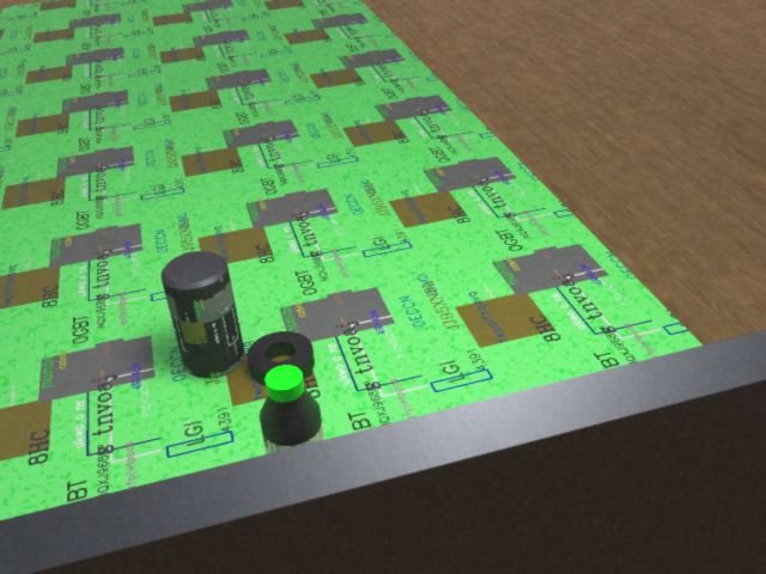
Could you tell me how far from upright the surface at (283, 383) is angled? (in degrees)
89
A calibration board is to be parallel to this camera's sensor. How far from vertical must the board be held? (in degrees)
35
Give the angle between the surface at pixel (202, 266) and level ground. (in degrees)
0
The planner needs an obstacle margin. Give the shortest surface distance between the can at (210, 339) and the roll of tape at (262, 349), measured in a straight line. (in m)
0.008
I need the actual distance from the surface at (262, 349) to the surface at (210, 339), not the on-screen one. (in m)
0.062
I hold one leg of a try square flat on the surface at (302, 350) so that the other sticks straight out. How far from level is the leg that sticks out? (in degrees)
89
